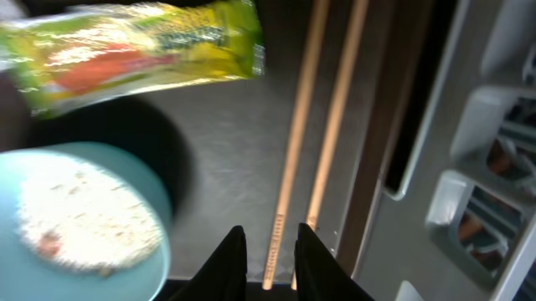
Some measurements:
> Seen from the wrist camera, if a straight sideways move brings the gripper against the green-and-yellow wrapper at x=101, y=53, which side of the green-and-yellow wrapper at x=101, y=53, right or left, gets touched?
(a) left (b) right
b
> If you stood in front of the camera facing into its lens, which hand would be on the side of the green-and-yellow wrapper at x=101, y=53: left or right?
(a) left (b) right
b
